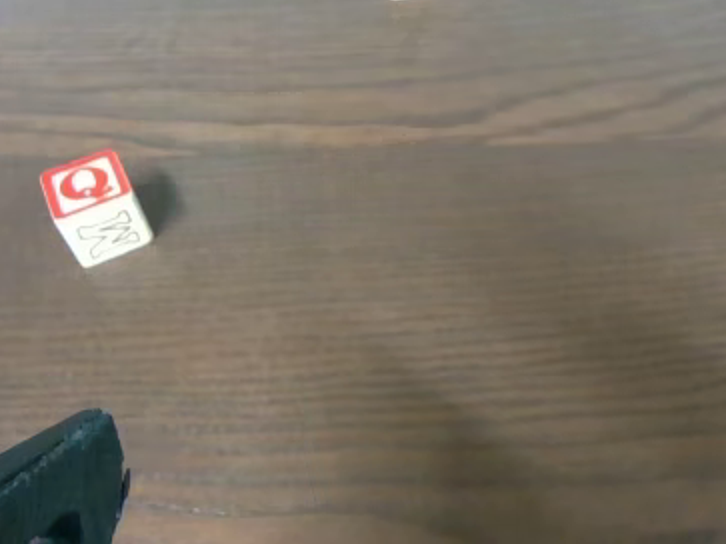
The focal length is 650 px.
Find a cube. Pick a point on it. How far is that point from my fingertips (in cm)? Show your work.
Where the fingertips would meet: pixel (424, 459), depth ≈ 9.5 cm
Cube: pixel (93, 201), depth ≈ 25.1 cm
Ahead = object depth − fingertip depth = 25.1 − 9.5 = 15.6 cm
Right of the fingertips ≈ -12.9 cm
Down from the fingertips ≈ -4.3 cm
Total distance = √(ahead² + right² + down²) = √(15.6² + (-12.9)² + (-4.3)²) = 20.7 cm
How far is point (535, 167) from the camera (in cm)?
30.8
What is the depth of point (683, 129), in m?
0.328
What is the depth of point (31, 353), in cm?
23.9
